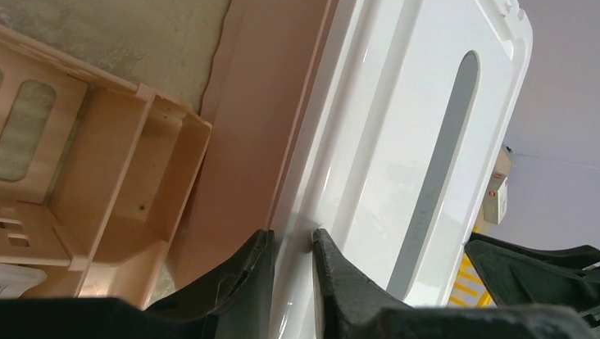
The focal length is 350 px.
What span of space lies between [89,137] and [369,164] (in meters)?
0.154

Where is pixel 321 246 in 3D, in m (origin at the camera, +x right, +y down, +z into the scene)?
(0.007, 0.026, 0.117)

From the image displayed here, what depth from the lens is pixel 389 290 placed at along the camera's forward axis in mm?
212

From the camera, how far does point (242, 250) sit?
11.3 cm

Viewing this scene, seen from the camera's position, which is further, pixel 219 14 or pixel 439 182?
pixel 219 14

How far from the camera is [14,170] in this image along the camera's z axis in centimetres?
20.1

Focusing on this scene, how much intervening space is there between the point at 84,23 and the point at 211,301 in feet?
0.683

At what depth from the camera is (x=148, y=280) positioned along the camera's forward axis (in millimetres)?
230

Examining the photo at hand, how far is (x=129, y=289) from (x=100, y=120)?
4.35 inches

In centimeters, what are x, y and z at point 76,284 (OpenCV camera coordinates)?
(-9.9, 5.1, 15.6)

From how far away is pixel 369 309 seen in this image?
68 millimetres

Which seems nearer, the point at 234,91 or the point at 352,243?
the point at 352,243

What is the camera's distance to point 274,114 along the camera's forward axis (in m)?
0.174

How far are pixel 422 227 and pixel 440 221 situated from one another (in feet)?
0.081

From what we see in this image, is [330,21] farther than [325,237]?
Yes

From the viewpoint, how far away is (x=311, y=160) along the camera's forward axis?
14.6 centimetres

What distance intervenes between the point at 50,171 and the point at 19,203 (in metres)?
0.023

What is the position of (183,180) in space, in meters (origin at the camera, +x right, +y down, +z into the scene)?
(-0.079, 0.008, 0.241)

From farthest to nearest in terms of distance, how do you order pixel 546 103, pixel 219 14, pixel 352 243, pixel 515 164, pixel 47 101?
pixel 515 164 → pixel 546 103 → pixel 219 14 → pixel 47 101 → pixel 352 243

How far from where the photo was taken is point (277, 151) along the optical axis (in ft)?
0.540

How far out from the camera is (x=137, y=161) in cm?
24.7

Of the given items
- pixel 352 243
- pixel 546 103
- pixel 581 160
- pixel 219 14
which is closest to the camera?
pixel 352 243

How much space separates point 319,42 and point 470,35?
4.35 inches
